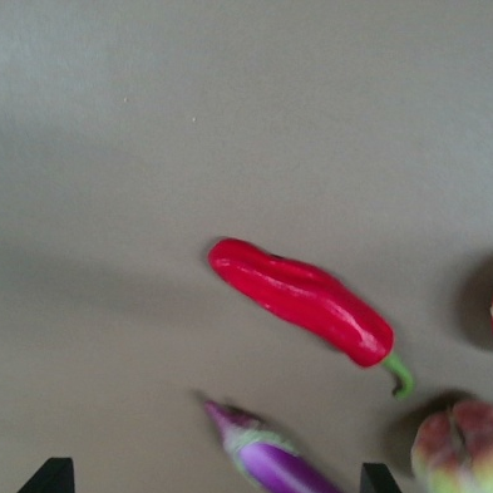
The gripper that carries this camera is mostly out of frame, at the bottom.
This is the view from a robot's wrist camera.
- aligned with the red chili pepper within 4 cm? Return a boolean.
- False
